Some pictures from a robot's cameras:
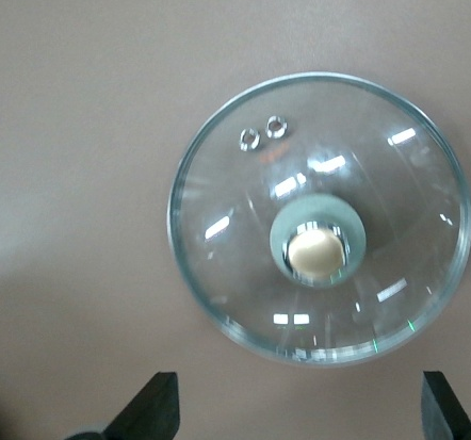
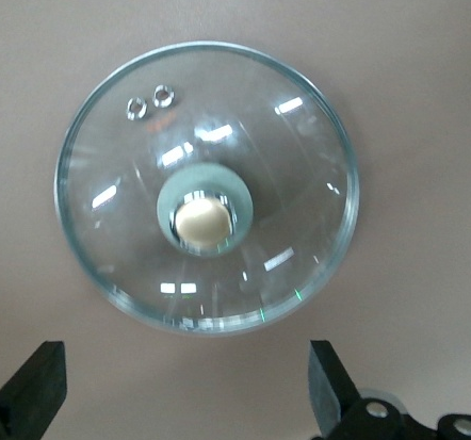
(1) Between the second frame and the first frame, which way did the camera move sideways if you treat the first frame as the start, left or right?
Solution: right
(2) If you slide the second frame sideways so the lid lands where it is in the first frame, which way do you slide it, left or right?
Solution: right
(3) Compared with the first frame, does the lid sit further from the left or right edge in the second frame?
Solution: right
